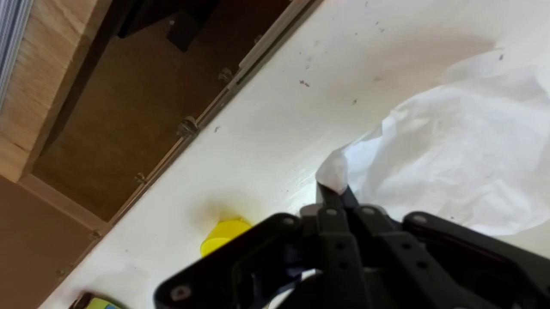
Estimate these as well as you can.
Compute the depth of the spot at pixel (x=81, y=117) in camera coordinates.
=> About 147.3 cm
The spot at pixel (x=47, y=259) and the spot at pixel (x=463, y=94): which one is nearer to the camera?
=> The spot at pixel (x=463, y=94)
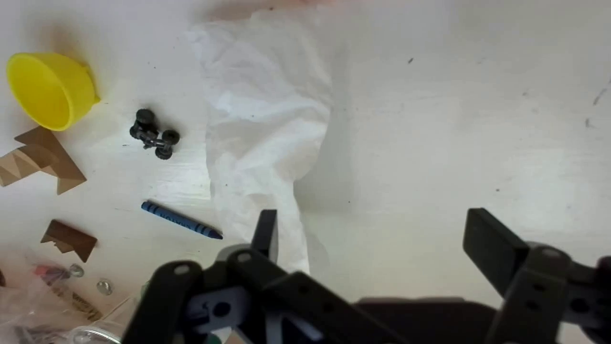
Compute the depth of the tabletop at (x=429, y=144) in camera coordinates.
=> About 22.6 cm
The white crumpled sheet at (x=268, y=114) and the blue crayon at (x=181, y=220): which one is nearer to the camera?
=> The white crumpled sheet
